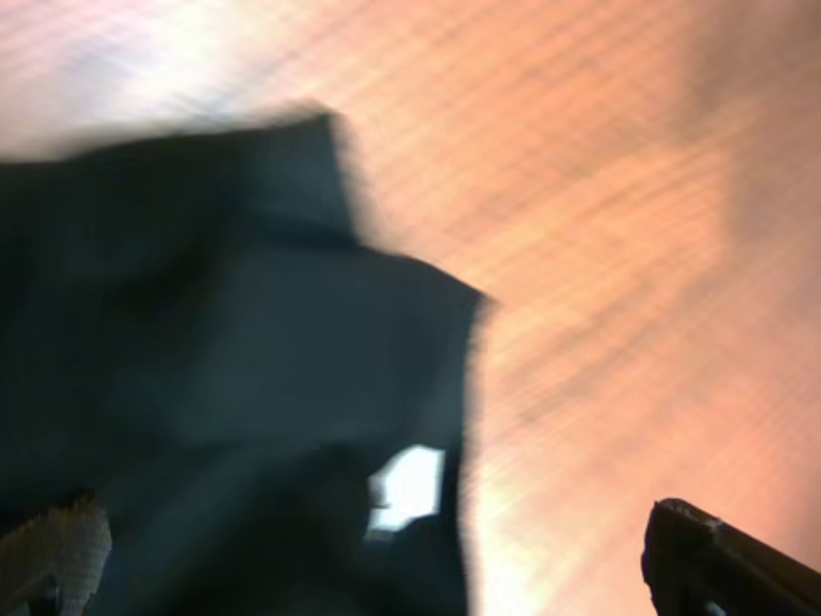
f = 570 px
[request] Is the black fabric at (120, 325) beyond where the jaws end up after a 2 in advance along their pointing direction? Format: JSON
[reply] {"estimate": true}
[request] Lateral offset direction of the black fabric relative to the TCP: left or right? Format: JSON
[reply] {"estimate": "left"}
